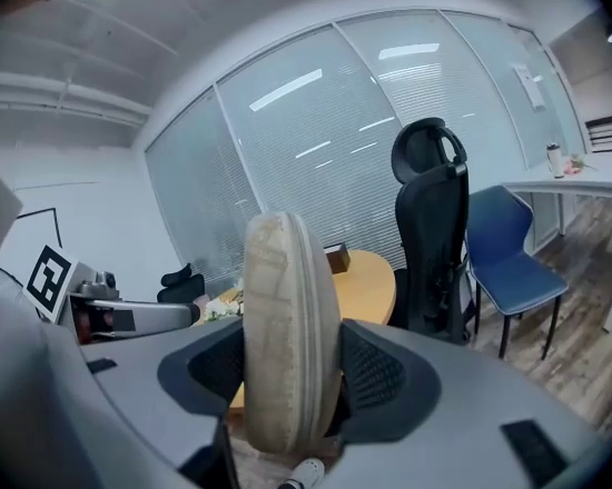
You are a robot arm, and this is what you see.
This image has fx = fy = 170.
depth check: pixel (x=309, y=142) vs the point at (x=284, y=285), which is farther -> pixel (x=309, y=142)
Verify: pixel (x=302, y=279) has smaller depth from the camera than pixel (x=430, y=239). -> yes
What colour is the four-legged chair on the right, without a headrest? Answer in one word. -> Blue
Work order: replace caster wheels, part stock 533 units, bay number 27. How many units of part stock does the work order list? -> 533 units
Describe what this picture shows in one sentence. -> A wide-angle view of an office with chairs, a rounded table and frosted glass panels, with a gripper holding a pale, worn-looking oblong object in the foreground.
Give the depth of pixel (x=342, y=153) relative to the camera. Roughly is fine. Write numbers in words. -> ninety-six centimetres
